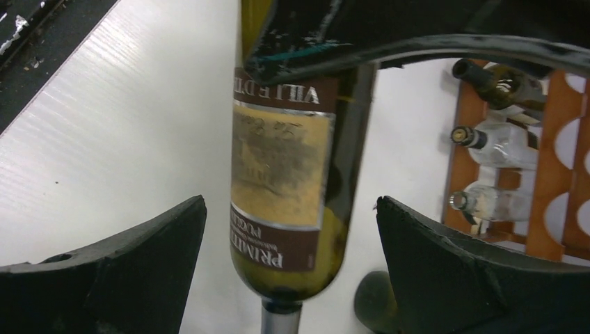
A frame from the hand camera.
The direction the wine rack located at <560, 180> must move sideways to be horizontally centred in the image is left.
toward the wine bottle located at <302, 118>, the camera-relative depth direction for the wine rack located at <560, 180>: closer
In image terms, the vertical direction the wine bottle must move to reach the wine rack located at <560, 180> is down.
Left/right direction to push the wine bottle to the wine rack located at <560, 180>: right.
